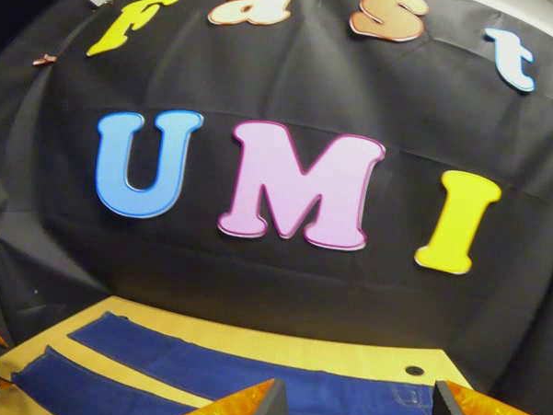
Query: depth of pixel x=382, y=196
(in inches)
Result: 24.9 inches
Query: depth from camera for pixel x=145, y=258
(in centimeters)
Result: 76.7 centimeters
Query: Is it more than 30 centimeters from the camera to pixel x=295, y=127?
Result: yes
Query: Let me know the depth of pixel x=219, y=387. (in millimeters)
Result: 483 millimeters
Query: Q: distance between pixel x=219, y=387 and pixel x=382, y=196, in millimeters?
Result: 587 millimeters
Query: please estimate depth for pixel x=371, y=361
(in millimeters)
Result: 632 millimeters
